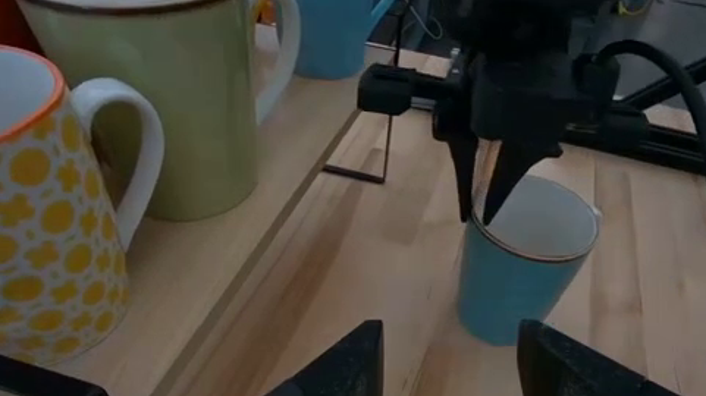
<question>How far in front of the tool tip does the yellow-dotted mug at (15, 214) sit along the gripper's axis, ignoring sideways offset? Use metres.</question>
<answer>0.048</answer>
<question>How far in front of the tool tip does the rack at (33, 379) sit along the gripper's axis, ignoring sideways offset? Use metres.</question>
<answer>0.042</answer>
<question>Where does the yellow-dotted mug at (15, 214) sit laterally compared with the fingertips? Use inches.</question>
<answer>left 5.4</answer>
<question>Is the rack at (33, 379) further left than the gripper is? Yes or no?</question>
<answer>Yes</answer>
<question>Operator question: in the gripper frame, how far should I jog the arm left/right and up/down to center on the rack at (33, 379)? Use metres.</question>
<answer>left 0.142 / down 0.038</answer>
